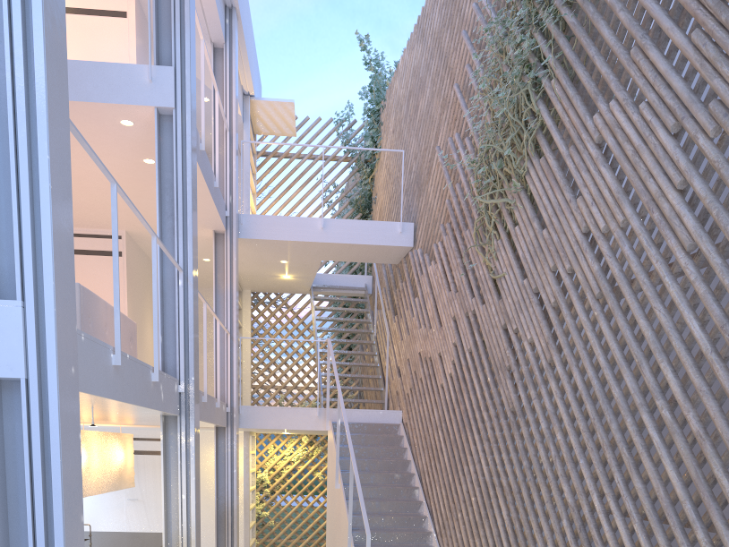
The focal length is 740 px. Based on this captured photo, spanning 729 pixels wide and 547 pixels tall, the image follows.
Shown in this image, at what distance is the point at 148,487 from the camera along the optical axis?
6988 mm

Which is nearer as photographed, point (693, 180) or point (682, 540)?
point (682, 540)

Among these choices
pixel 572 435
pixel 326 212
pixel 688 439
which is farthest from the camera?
pixel 326 212

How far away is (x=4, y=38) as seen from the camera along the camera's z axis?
1830mm

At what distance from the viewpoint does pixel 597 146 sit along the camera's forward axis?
117 inches

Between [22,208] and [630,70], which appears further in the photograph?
[630,70]

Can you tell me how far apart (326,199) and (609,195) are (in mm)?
5221

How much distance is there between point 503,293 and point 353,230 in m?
2.28

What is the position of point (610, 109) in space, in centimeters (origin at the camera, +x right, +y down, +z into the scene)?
(84, -51, 290)

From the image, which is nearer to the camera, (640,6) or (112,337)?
(640,6)

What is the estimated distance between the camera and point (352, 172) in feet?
26.0

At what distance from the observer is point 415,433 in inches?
203

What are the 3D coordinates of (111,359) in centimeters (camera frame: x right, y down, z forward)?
(-79, 26, 240)

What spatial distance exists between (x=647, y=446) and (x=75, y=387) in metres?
1.66

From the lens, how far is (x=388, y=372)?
20.3 ft

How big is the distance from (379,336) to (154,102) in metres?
3.38

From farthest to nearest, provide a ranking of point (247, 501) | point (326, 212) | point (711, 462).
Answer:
point (326, 212) > point (247, 501) > point (711, 462)

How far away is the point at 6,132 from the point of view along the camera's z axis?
186 cm

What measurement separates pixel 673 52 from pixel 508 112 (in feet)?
3.07

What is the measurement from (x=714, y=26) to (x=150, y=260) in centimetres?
491

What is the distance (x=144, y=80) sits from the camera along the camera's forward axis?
12.4 ft

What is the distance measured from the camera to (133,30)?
5.26 meters

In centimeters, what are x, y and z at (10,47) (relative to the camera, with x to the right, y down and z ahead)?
(-73, -43, 183)
